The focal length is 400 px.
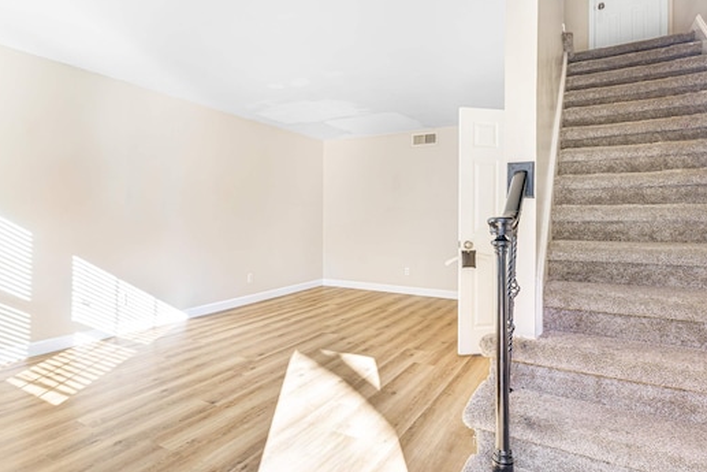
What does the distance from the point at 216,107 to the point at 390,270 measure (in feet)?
11.5

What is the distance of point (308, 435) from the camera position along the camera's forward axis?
215 centimetres

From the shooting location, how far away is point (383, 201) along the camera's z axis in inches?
257

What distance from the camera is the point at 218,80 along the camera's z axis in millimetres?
3950

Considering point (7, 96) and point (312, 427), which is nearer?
point (312, 427)

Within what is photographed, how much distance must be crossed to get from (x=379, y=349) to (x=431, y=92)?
9.37 ft

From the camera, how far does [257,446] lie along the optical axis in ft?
6.72

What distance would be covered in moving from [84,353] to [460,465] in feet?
10.8

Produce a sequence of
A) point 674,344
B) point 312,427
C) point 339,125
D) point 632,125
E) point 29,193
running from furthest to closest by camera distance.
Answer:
1. point 339,125
2. point 29,193
3. point 632,125
4. point 312,427
5. point 674,344

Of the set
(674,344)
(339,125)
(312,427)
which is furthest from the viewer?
(339,125)

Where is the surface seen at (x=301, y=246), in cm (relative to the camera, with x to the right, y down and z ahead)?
(-87, 18, 656)

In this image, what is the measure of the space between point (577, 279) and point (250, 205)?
170 inches

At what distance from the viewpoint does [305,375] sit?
2.98 meters

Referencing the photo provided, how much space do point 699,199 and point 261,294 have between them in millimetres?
4881

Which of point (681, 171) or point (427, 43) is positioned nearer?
point (681, 171)

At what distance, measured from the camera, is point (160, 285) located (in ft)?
14.4

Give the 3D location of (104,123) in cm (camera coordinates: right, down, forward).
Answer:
(-246, -110, 385)

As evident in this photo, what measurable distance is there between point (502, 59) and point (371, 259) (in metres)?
3.76

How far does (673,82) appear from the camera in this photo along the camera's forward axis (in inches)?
118

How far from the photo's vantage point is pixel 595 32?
4851 millimetres

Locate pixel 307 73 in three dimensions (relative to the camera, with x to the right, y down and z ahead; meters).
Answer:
(-0.45, -1.56, 3.82)

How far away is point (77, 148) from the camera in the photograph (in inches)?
144

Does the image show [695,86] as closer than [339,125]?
Yes
